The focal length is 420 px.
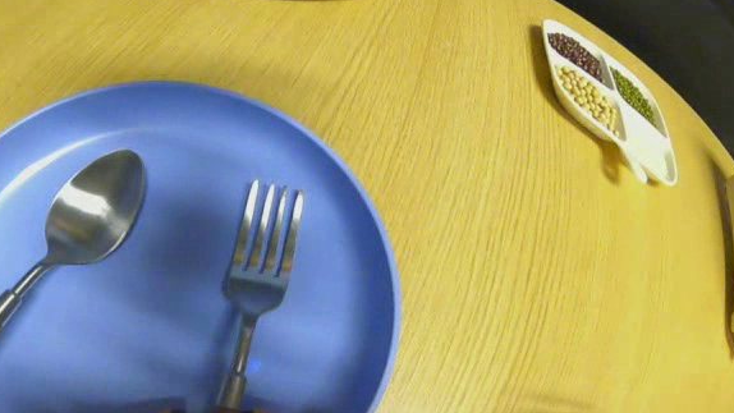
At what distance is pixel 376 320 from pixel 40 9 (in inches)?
12.82

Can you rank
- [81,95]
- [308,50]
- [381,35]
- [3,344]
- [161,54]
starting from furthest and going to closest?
1. [381,35]
2. [308,50]
3. [161,54]
4. [81,95]
5. [3,344]

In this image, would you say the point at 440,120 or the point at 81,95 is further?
the point at 440,120

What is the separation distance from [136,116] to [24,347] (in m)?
0.128

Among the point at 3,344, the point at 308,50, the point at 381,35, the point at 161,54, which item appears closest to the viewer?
the point at 3,344

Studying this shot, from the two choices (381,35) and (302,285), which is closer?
(302,285)

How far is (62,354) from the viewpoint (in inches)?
4.69

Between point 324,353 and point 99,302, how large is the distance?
9.3 centimetres

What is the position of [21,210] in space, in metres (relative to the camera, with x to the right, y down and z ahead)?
(-0.145, -0.003, 0.135)

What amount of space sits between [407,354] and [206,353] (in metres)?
0.084

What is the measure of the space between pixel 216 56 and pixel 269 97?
4.7 cm

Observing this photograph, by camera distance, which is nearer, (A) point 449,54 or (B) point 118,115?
(B) point 118,115

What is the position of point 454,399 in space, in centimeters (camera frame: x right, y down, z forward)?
(4.5, 9.3, 16.6)

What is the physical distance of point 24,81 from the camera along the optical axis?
0.574 ft

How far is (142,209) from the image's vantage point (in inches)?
6.15

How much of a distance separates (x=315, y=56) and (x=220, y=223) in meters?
0.140

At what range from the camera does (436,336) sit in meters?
0.176

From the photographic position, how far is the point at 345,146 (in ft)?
0.691

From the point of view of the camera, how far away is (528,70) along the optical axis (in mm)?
313

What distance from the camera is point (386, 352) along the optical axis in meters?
0.142

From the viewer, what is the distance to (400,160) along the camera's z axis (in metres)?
0.217

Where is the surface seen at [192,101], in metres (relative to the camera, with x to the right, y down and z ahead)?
(-0.074, -0.056, 0.171)

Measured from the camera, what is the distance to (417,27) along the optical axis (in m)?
0.293
